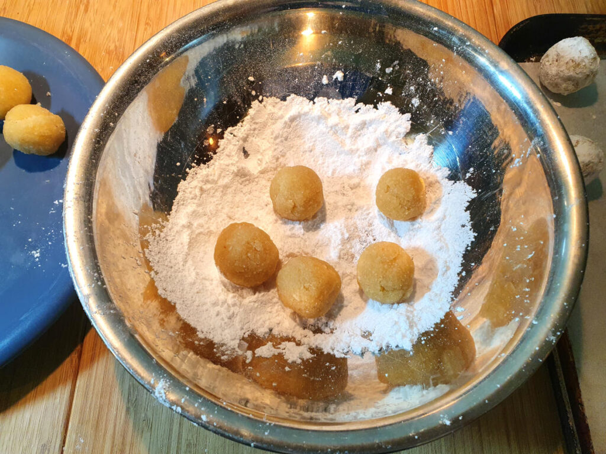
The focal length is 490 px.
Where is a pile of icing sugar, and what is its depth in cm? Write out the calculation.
Position in the image: (324, 236)
Opposite edges: (149, 250), (466, 204)
Apparent size = sqrt((466 - 149)**2 + (250 - 204)**2) = 320 px
Real size ~ 15.8 cm
Depth = focal length * real size / apparent size = 490 * 15.8 / 320 = 24.2 cm
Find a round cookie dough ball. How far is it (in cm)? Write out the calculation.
Position in the image: (245, 255)
Opposite edges: (222, 230), (268, 278)
Apparent size = sqrt((268 - 222)**2 + (278 - 230)**2) = 66 px
Real size ~ 3.0 cm
Depth = focal length * real size / apparent size = 490 * 3.0 / 66 = 22.3 cm
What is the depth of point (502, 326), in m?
0.202
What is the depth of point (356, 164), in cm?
25.3
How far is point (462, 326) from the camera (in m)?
0.215
